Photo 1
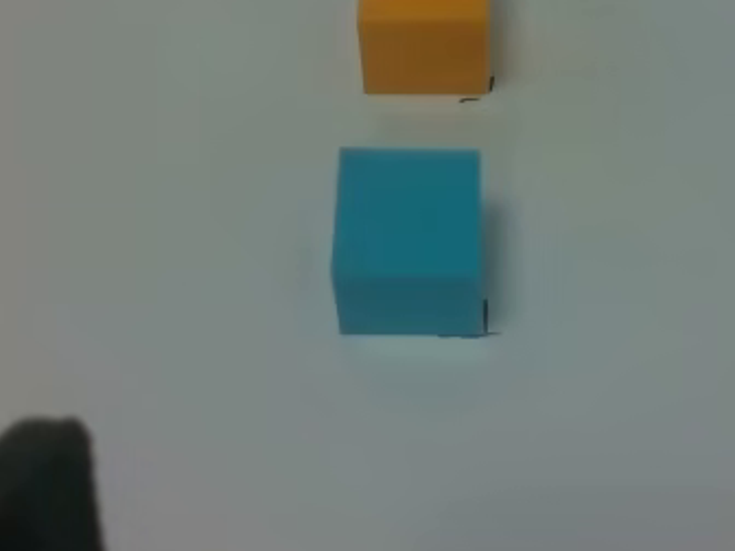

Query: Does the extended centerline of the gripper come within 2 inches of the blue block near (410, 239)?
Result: nope
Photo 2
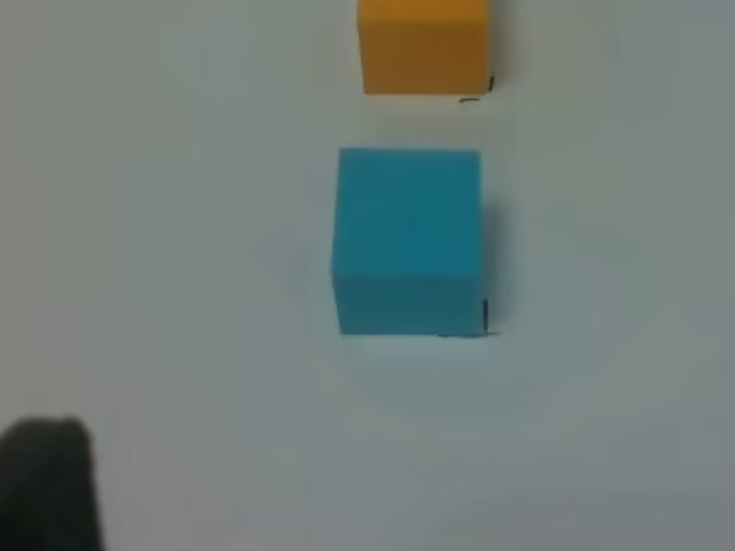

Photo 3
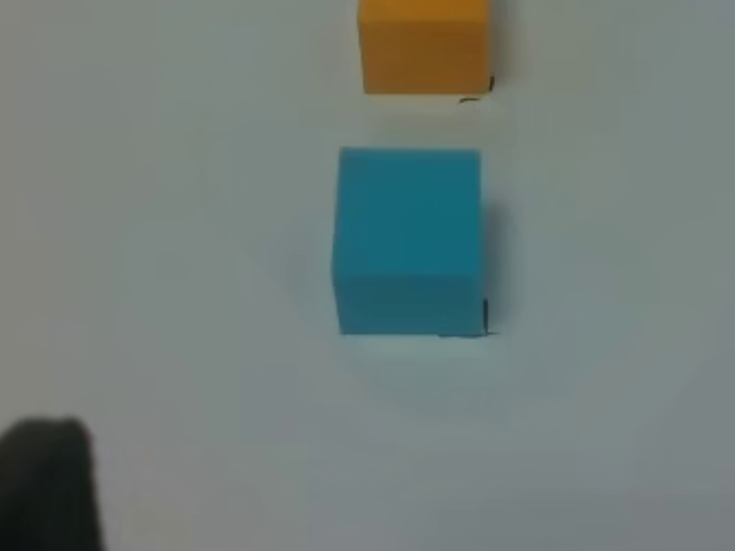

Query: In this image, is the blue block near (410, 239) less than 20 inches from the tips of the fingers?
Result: yep
